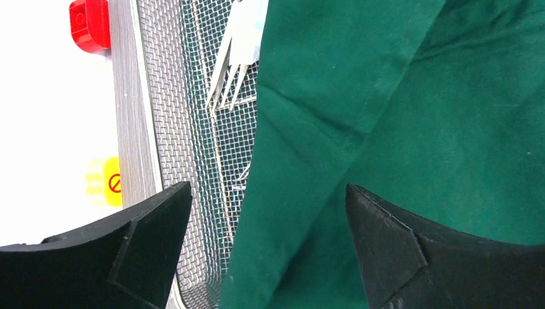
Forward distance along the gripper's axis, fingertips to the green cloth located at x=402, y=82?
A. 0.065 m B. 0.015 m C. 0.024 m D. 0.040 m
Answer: A
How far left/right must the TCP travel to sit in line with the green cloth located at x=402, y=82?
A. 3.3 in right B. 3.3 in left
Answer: A
